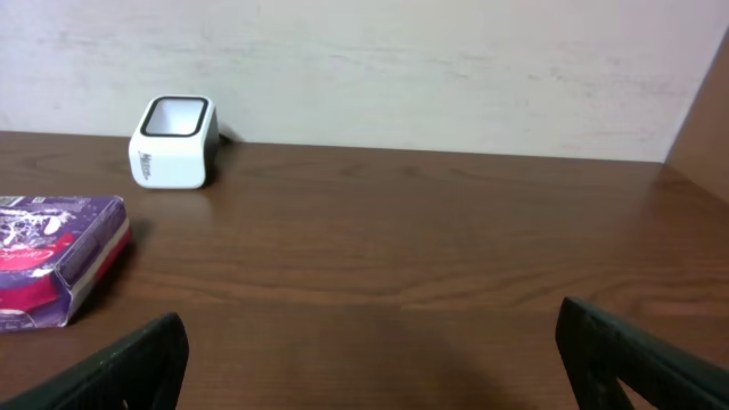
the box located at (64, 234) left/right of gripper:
left
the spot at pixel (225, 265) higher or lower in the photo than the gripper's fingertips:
higher
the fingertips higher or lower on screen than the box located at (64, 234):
lower
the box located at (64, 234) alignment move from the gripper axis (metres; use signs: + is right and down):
-0.235, 0.071
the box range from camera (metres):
0.289
